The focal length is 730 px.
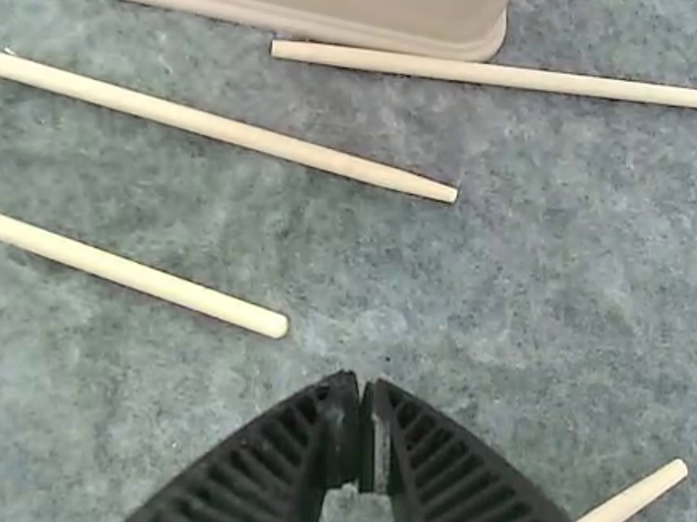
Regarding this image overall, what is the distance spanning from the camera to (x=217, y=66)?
19.4 cm

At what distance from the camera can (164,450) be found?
0.161 metres

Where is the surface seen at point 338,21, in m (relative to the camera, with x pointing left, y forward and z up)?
(0.002, 0.195, 0.064)

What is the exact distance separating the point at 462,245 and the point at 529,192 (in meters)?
0.025

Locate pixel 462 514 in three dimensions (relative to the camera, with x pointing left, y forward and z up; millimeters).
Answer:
(-15, 93, -33)

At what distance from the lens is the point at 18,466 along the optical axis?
15.6 centimetres

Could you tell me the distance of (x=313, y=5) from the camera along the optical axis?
19.4cm

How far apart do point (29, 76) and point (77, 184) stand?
0.031 meters

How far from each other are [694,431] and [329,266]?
9.7 cm

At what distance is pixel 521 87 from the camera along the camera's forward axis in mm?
202

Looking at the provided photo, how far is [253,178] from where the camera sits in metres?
0.185

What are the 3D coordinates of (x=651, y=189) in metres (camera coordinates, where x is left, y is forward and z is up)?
(-0.083, 0.195, 0.020)

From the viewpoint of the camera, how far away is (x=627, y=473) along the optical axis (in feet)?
0.550

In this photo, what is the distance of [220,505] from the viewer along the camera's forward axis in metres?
0.095

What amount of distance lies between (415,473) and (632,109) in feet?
0.475

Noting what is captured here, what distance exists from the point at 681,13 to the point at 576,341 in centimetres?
11.4

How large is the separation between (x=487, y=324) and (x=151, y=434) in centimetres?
8.1

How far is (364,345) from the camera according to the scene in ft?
0.559
